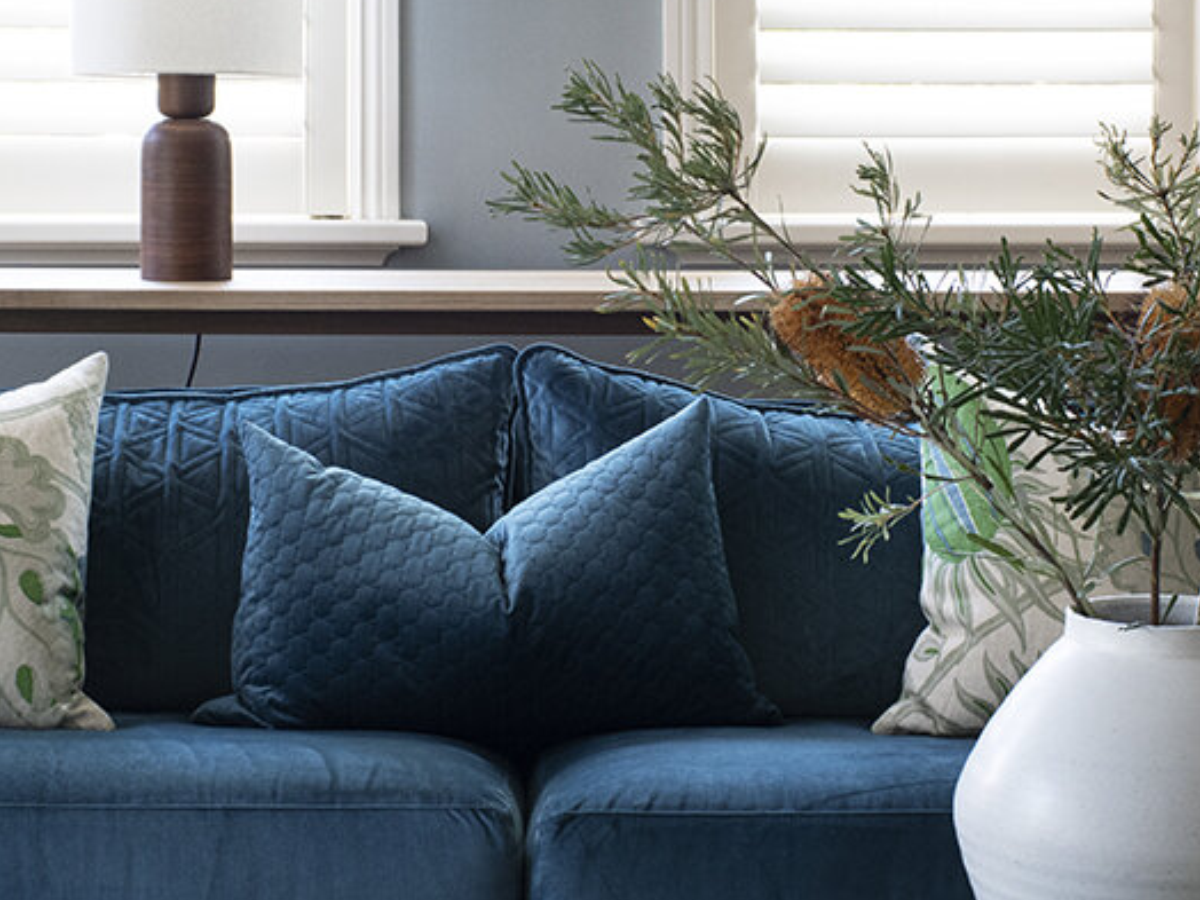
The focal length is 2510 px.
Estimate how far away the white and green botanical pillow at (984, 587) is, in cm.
258.8
